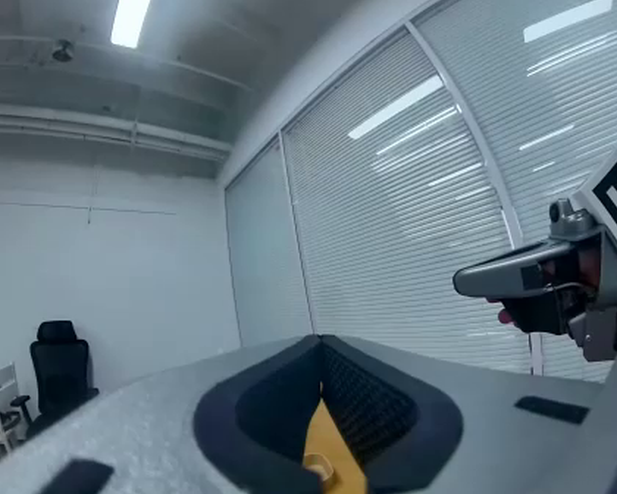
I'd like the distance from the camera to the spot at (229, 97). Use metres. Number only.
2.31

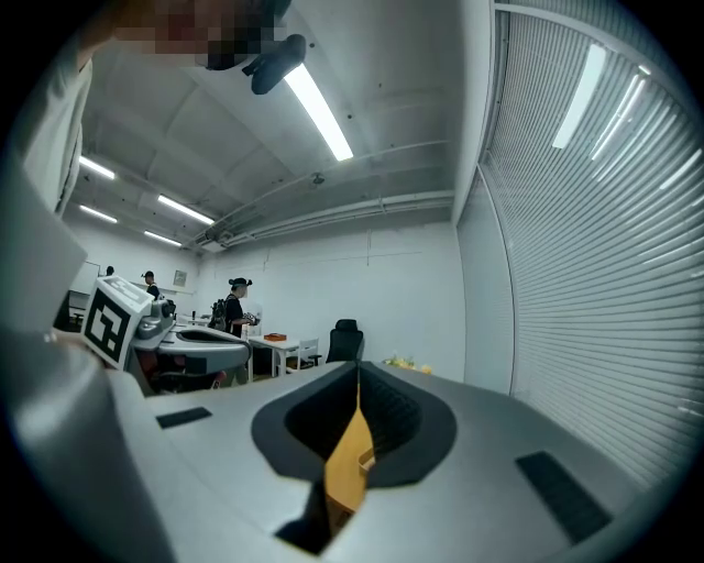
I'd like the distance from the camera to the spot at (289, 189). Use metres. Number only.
3.00

